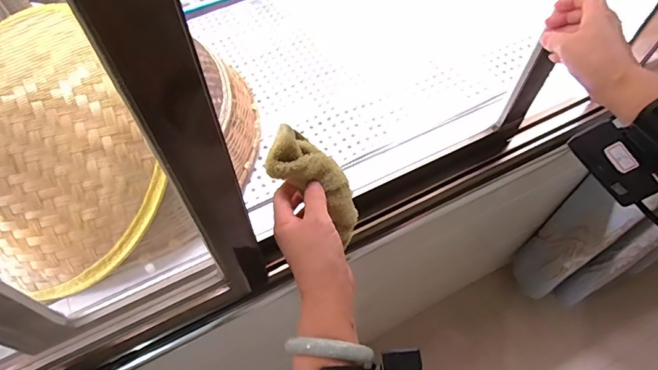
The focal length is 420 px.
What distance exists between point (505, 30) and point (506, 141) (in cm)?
28.6

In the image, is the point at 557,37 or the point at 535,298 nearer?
the point at 557,37

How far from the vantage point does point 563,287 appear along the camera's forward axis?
1.153m

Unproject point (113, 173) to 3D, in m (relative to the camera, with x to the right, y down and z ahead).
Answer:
(-0.267, -0.014, 0.513)

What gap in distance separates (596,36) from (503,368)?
3.455 ft

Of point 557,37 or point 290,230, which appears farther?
point 557,37

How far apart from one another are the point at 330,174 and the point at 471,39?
58.8cm

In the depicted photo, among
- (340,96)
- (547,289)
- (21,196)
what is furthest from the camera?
(547,289)

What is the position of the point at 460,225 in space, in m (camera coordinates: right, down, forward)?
(0.366, 0.111, 1.183)

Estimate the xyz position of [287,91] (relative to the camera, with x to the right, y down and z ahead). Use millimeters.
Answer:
(-79, -177, 788)

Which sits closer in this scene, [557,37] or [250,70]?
[557,37]

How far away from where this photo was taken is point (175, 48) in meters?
0.224

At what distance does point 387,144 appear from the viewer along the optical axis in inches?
28.14

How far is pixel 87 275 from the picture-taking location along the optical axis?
1.767 ft

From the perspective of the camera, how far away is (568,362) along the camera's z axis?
3.828 feet

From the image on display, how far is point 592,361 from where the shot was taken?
1.146 m

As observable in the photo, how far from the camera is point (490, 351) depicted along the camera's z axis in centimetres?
120.7

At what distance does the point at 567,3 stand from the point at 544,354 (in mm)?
1046

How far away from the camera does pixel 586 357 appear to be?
1156 mm

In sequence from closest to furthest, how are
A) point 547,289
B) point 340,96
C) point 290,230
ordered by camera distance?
point 290,230 < point 340,96 < point 547,289

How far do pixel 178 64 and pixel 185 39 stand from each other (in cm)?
1.7

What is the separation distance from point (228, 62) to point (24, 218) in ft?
1.567

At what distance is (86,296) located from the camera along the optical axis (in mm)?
575
